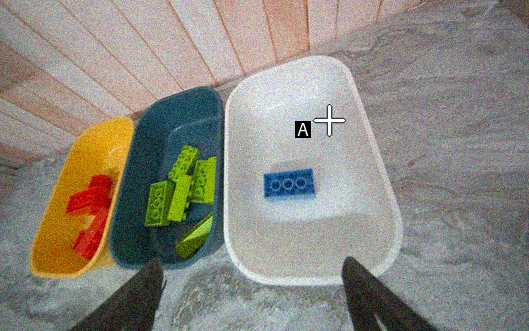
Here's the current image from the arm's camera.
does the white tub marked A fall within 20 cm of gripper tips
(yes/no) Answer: No.
